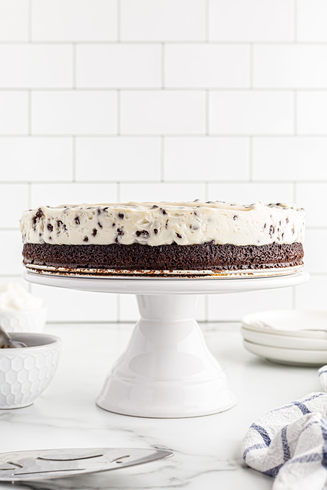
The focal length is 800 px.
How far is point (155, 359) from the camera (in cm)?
73.3
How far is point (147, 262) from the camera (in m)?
0.66
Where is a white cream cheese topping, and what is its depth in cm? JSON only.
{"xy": [163, 223], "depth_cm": 65.4}
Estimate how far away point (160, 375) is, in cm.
72.6
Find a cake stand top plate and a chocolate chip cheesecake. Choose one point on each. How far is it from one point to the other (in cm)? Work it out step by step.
Cake stand top plate: at (169, 283), depth: about 64.5 cm
Chocolate chip cheesecake: at (163, 237), depth: about 65.5 cm
Gap across the image: about 3.7 cm
Depth gap = 65.5 - 64.5 = 1.0 cm
Distance = sqrt(gap across the image^2 + depth gap^2) = sqrt(3.7^2 + 1.0^2) = 3.8 cm
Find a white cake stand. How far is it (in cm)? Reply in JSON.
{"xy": [166, 345], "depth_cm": 73.8}
